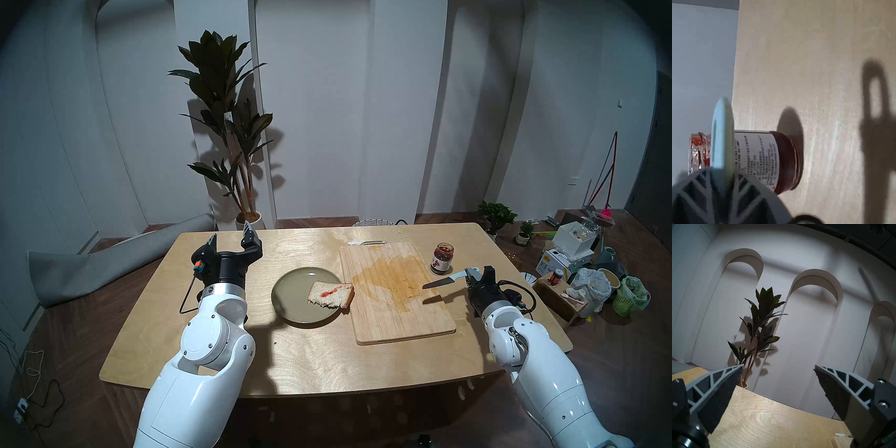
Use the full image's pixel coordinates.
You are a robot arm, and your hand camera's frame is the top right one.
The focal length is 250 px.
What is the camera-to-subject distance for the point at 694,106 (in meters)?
1.66

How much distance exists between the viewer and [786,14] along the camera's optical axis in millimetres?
252

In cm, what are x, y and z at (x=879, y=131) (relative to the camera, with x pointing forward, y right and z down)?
(13.9, 5.1, 1.0)

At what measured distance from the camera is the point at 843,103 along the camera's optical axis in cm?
16.6

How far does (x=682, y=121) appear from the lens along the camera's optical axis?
164.4 centimetres

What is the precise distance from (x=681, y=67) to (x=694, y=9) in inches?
14.65

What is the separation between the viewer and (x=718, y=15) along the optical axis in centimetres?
146.8

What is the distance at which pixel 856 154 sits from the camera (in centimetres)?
15.4

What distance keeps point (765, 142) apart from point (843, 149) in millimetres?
65

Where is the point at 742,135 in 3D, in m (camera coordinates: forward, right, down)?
(0.203, -0.032, 0.020)

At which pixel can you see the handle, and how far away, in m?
[721, 137], 0.109 m

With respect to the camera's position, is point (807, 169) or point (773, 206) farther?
point (807, 169)

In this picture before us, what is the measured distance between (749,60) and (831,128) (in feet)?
0.72

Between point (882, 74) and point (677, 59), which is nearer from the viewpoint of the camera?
point (882, 74)

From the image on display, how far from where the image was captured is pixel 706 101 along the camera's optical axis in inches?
66.43

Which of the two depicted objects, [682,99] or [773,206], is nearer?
[773,206]

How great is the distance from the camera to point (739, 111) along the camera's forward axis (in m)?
0.40

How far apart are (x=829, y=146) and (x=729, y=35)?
1472 mm
